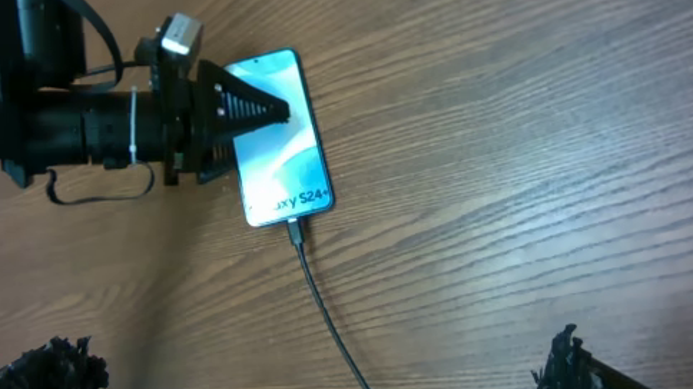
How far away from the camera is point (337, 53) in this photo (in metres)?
0.414

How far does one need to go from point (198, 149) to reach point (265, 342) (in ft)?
0.610

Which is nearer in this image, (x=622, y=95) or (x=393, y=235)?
(x=622, y=95)

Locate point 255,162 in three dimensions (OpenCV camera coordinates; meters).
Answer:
(-0.082, -0.029, 0.412)

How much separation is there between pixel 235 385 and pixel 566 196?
32.5 centimetres

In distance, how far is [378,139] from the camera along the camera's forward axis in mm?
386

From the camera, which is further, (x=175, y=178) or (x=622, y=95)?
(x=175, y=178)

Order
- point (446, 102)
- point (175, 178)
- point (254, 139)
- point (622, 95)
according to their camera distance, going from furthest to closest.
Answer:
point (254, 139)
point (175, 178)
point (446, 102)
point (622, 95)

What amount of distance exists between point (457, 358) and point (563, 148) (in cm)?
16.5

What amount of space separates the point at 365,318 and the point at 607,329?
16.7 cm

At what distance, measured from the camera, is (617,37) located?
315 millimetres

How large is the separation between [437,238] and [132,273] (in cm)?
34.9

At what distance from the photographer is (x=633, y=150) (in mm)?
304

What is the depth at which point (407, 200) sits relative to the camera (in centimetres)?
36.9

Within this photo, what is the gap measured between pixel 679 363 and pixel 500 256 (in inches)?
4.56

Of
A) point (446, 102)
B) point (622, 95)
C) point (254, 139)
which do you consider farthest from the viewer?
point (254, 139)

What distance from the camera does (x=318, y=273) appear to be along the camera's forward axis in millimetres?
398

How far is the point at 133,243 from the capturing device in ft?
1.679

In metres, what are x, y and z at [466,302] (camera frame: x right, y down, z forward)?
(0.086, 0.078, 0.340)

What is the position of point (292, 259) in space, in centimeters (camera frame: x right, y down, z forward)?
(-4.8, 5.8, 41.2)

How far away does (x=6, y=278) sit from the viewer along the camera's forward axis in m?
0.634

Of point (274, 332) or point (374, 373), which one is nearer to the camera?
point (374, 373)

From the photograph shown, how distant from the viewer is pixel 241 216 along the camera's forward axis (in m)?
0.444
